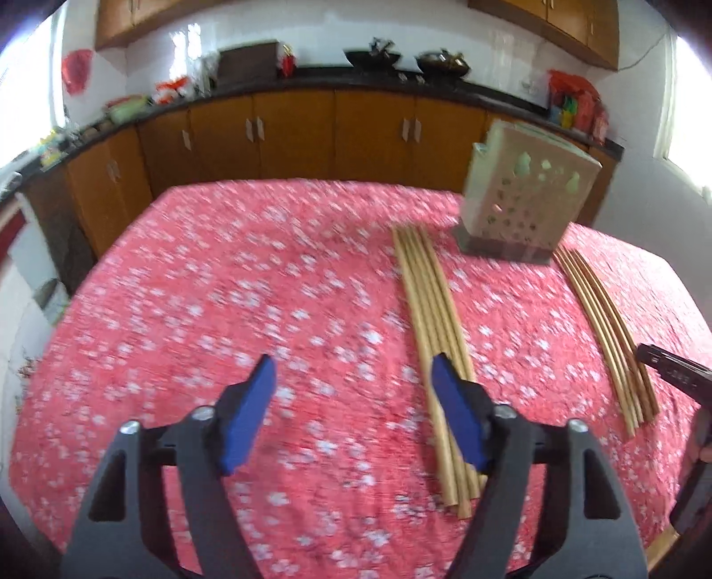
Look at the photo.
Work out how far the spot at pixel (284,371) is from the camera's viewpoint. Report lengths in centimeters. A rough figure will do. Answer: 17 centimeters
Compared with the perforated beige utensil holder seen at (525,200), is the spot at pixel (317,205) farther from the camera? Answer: yes
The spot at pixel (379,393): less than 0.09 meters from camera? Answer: no
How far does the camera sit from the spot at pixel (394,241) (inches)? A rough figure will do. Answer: 11 inches
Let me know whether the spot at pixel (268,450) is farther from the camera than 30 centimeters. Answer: no
